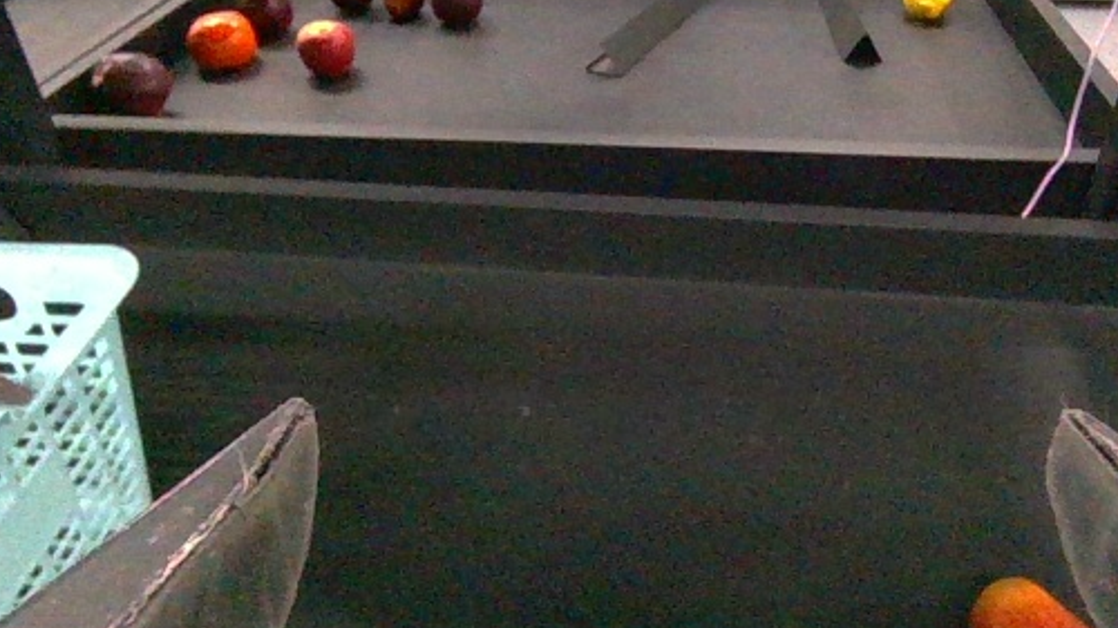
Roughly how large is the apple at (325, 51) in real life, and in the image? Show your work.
True span: about 7.1 cm
Opposite edges: (325, 21), (325, 79)
Span in the image = 79 - 21 = 58 px
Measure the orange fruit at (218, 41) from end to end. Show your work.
True span: about 8.3 cm
Opposite edges: (186, 41), (256, 41)
Span in the image = 256 - 186 = 70 px
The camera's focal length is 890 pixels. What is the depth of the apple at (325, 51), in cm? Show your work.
Distance from the camera = focal length * true span / span in the image = 890 * 7.1 / 58 = 108.9 cm
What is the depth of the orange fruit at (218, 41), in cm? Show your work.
Distance from the camera = focal length * true span / span in the image = 890 * 8.3 / 70 = 105.5 cm
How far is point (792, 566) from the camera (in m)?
0.532
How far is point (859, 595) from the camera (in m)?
0.513
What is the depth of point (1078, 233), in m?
0.704
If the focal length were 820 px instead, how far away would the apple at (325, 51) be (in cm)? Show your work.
Distance from the camera = focal length * true span / span in the image = 820 * 7.1 / 58 = 100.4 cm
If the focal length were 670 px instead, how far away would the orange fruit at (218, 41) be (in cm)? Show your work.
Distance from the camera = focal length * true span / span in the image = 670 * 8.3 / 70 = 79.4 cm
